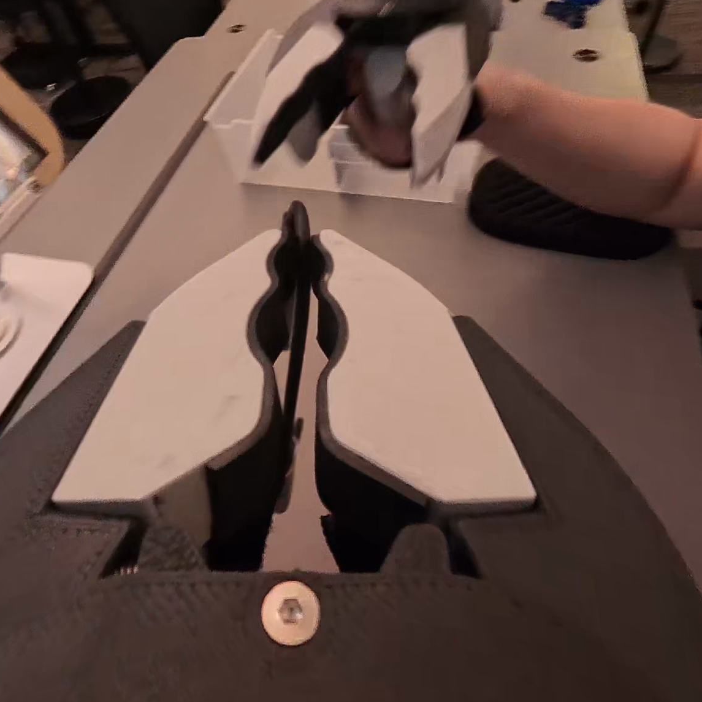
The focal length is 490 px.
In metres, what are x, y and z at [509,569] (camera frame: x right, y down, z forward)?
(0.017, 0.024, 0.064)

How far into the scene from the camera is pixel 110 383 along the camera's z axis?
0.261 feet

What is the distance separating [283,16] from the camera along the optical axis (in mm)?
886

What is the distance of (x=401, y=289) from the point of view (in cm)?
10.3

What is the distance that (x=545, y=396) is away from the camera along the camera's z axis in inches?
3.31

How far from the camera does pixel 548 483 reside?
73 millimetres

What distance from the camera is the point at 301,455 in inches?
16.42

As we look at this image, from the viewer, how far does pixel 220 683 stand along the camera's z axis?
0.050 metres

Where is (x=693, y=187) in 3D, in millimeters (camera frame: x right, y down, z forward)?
(290, -147, 437)

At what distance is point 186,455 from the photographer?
0.071 metres

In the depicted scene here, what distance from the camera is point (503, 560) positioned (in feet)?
0.213

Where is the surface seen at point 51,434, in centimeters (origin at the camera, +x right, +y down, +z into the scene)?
(-4.5, 1.1, 7.2)
